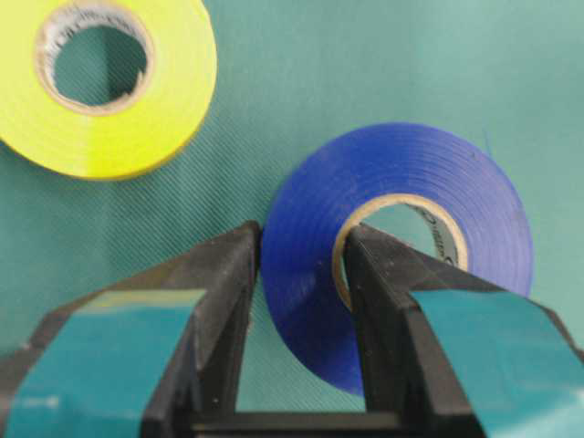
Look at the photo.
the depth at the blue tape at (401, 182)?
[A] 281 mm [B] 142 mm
B
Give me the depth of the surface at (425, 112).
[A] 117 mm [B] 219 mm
B
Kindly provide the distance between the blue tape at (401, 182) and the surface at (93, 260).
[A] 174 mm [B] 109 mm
B
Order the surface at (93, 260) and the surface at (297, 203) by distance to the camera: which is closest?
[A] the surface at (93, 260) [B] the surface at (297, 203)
B
